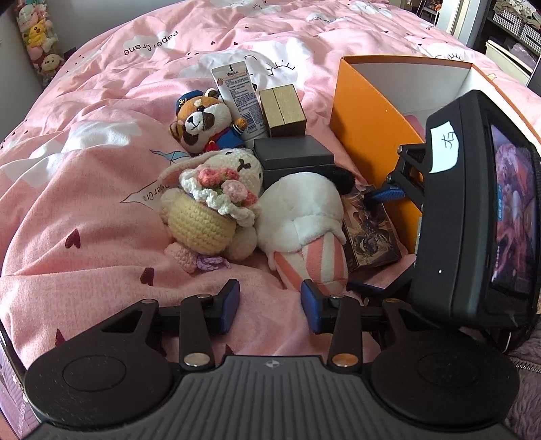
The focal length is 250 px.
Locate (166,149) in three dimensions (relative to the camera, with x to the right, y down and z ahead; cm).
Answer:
(-11.1, -8.0, 24.0)

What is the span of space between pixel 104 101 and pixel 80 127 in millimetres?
101

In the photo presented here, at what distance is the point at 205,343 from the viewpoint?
0.068 m

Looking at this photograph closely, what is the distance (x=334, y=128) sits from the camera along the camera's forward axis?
32.5 cm

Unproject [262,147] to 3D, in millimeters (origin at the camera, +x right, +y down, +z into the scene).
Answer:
(-10, -85, 262)

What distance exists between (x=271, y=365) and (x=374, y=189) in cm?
22.8

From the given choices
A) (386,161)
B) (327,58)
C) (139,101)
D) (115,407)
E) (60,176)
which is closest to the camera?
(115,407)

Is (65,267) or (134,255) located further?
(134,255)

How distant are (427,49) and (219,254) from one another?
2.403 ft

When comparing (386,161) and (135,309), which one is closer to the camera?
(135,309)

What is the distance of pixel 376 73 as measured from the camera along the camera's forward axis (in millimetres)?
266

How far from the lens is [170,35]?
50.7cm

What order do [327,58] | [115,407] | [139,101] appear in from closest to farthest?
1. [115,407]
2. [139,101]
3. [327,58]

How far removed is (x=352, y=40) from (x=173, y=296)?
542 millimetres

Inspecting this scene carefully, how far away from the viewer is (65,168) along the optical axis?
5.30 inches

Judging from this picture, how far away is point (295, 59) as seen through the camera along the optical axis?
37.0 centimetres

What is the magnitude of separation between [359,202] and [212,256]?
5.83 inches

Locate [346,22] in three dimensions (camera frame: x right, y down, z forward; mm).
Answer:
(213, -583, 525)

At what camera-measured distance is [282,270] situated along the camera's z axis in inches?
7.47

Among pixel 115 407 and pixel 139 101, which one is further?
pixel 139 101

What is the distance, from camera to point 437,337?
0.059 metres

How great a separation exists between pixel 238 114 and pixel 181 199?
15.7 centimetres

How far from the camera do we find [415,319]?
77 millimetres
